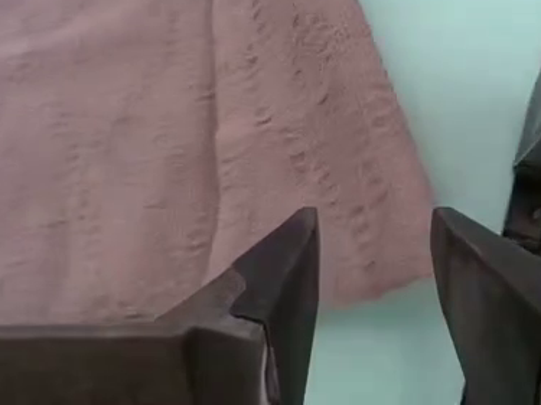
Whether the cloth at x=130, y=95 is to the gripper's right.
no

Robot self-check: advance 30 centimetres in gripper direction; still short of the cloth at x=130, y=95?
no

